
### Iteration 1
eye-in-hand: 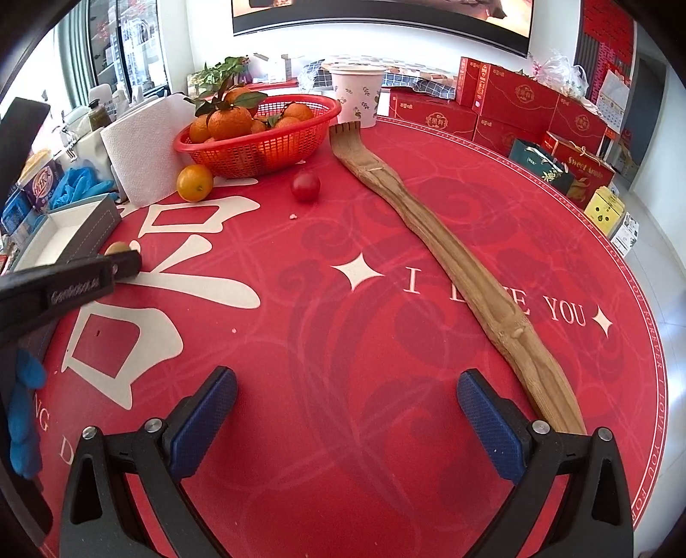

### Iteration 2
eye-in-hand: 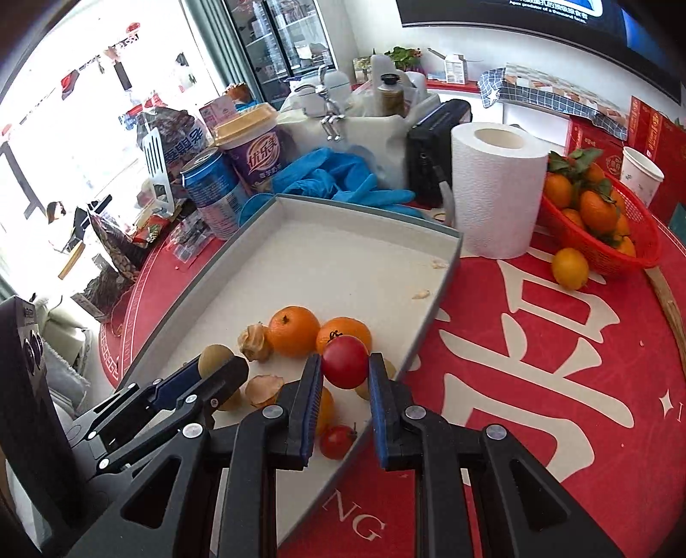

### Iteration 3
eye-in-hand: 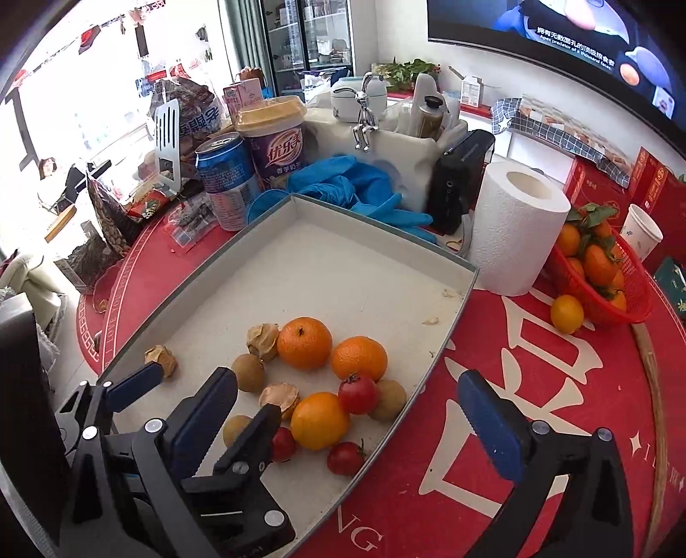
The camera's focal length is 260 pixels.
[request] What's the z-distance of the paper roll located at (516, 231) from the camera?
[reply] I'd estimate 0.166 m.
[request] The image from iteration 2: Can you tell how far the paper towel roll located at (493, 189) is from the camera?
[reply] Roughly 0.157 m.
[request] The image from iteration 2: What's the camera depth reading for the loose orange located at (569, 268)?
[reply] Somewhere near 0.151 m.
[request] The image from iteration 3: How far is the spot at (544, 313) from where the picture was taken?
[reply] 0.199 m from the camera.
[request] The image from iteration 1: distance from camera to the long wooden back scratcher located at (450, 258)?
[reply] I'd estimate 0.147 m.
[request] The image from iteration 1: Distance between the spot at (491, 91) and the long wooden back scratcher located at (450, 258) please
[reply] ~1.254 m
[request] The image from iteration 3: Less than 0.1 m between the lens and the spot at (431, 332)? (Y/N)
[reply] N
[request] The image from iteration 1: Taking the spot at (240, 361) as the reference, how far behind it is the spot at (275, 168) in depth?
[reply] by 0.093 m
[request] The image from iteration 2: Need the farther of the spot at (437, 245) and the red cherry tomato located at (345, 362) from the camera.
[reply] That would be the spot at (437, 245).
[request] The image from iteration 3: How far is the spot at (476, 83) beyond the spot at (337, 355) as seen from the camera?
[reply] My estimate is 0.885 m.
